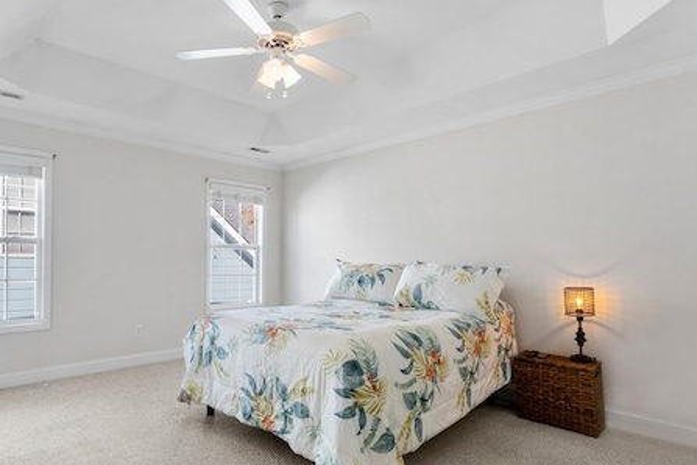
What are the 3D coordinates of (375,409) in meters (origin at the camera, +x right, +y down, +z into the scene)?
(0.12, 0.82, 1.92)

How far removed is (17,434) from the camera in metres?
2.34

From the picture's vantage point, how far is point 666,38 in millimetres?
2783

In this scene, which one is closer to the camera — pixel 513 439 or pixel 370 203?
pixel 513 439

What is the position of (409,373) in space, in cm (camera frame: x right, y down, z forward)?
(30, 72, 215)

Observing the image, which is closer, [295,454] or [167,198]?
[295,454]

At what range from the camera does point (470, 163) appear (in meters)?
3.92

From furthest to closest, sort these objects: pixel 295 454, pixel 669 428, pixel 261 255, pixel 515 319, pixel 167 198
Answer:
pixel 261 255 → pixel 167 198 → pixel 515 319 → pixel 669 428 → pixel 295 454

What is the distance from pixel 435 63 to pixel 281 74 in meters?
1.24

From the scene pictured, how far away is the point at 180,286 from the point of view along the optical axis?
445 centimetres

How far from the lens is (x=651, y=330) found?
2994 millimetres

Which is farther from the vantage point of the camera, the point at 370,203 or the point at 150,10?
the point at 370,203

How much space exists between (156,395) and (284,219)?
289 centimetres

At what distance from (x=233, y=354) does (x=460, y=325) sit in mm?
1457

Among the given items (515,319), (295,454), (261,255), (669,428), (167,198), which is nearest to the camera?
(295,454)

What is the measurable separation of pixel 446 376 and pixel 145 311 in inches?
125

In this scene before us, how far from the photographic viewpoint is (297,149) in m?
4.72

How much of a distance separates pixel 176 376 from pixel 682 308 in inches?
153

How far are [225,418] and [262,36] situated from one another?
2.43 metres

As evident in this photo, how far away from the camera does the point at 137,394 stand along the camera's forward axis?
318cm

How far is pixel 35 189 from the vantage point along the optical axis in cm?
353

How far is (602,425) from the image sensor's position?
9.58 ft

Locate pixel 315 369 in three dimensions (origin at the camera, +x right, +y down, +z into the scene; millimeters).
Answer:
(-167, 674, 2021)
